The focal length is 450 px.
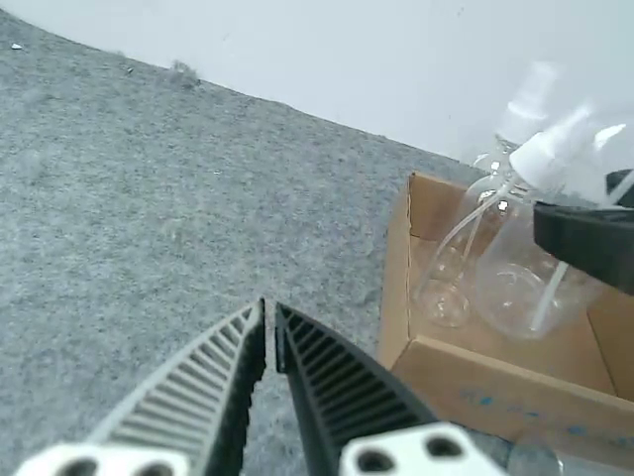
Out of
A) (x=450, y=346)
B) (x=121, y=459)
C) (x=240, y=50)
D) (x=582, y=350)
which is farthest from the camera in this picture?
(x=240, y=50)

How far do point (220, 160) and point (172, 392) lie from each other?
0.29 m

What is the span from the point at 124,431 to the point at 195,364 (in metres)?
0.02

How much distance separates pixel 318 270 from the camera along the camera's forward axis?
29.1cm

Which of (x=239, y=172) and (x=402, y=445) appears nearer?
(x=402, y=445)

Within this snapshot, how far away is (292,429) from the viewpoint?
0.21 meters

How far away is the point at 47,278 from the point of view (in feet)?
0.79

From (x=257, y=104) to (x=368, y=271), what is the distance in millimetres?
232

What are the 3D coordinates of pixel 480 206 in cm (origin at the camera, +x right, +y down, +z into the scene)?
(8.8, -1.8, 23.9)

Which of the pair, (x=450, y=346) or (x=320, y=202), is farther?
(x=320, y=202)

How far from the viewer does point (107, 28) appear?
442 mm

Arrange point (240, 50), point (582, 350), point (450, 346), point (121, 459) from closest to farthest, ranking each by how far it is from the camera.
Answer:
1. point (121, 459)
2. point (450, 346)
3. point (582, 350)
4. point (240, 50)

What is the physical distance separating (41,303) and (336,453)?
20.8 cm

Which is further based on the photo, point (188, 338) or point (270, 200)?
point (270, 200)

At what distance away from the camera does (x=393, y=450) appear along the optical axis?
0.07 metres

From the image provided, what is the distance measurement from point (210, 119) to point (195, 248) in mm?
170

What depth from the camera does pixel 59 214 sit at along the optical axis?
0.28 m

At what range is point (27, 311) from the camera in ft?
0.73

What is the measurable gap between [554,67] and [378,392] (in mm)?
409

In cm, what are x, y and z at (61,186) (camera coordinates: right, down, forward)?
(-16.7, -3.5, 29.5)

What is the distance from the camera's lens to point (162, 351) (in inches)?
8.74

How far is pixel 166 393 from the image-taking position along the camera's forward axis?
0.09m

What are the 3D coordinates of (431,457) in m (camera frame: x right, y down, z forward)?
(0.018, 0.034, 0.071)
